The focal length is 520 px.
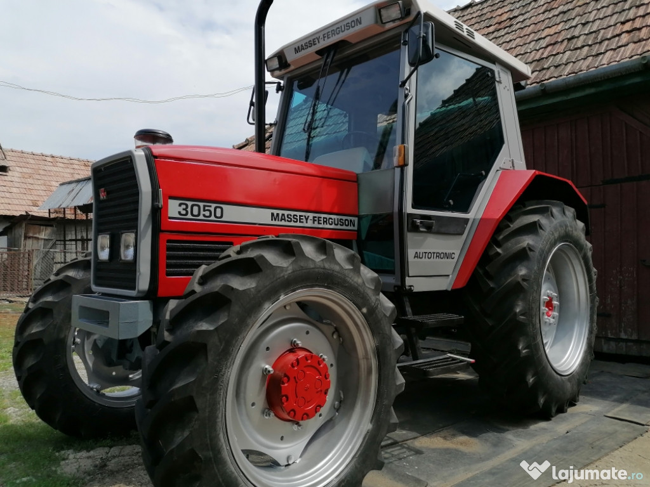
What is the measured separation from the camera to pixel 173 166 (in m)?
2.38

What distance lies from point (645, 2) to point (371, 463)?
6002mm

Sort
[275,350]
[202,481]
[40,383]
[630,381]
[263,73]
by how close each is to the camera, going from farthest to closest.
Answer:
[630,381] > [263,73] > [40,383] > [275,350] > [202,481]

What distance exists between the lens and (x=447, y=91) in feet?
11.3

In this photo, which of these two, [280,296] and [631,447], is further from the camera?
[631,447]

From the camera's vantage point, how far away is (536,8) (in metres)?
7.21

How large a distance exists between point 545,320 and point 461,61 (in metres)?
1.96

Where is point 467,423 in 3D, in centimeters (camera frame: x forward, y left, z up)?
(349, -96, -121)

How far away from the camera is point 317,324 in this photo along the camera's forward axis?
2.49m

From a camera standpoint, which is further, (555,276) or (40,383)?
(555,276)

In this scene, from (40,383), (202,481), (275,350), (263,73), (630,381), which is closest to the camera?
(202,481)

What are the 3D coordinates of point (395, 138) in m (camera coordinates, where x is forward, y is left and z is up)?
(3.09, -0.42, 0.62)

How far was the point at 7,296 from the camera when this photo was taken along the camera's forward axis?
14.1 m

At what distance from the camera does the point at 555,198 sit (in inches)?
170

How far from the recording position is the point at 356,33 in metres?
3.16

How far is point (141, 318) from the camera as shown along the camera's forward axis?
226 centimetres

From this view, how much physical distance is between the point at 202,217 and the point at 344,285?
74 cm

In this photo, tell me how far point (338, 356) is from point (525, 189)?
210 cm

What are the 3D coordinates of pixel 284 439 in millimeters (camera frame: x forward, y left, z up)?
(2322, 183, -876)

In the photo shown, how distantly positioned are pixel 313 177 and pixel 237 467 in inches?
60.8

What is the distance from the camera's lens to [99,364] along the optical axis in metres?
3.26

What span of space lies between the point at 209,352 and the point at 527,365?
227 centimetres
